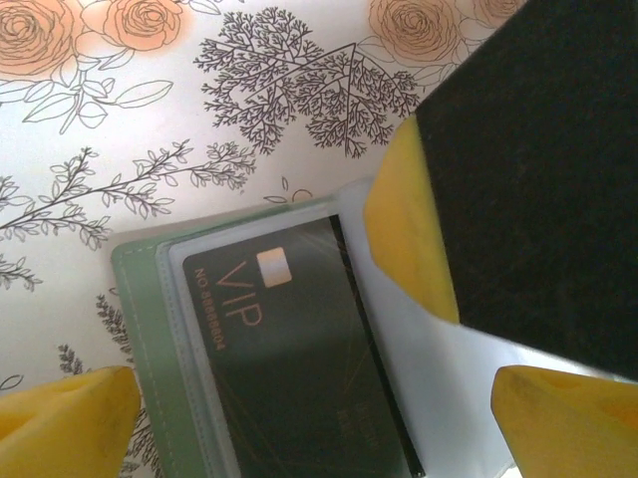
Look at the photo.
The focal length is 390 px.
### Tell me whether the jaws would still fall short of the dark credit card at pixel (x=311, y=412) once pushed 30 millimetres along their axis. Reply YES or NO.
NO

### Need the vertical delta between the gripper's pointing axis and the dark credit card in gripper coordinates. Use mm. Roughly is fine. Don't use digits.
down: twenty-seven millimetres

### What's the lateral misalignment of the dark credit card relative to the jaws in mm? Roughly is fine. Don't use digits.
left: five millimetres

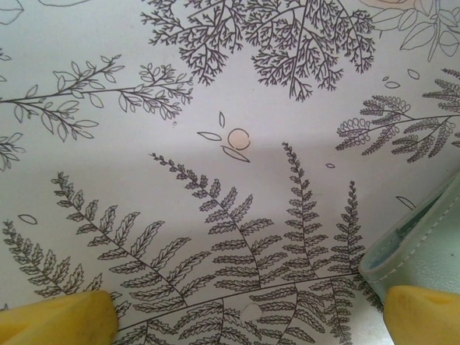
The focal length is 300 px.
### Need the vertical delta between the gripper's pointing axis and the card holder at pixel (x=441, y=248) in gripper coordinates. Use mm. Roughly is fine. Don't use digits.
up: thirteen millimetres

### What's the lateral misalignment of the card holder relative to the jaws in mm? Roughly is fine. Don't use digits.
right: fifty-eight millimetres

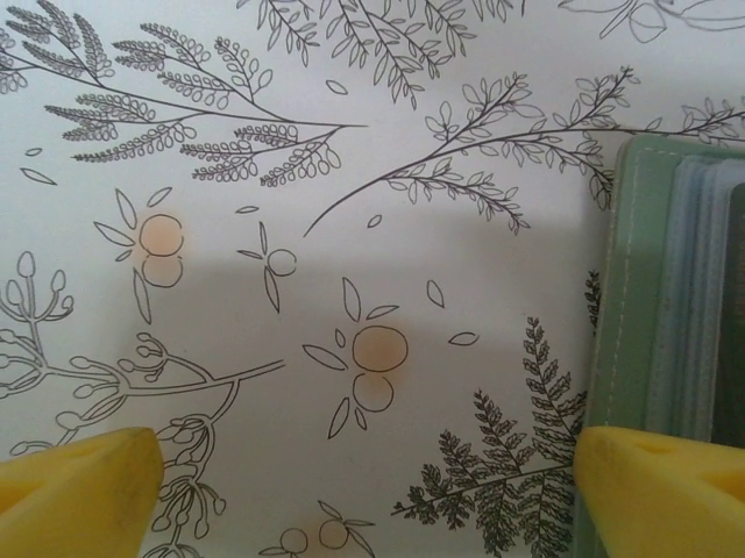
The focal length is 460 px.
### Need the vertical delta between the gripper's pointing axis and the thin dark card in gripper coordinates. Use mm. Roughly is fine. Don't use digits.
up: three millimetres

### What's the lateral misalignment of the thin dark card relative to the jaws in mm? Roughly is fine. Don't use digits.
right: seventy-two millimetres

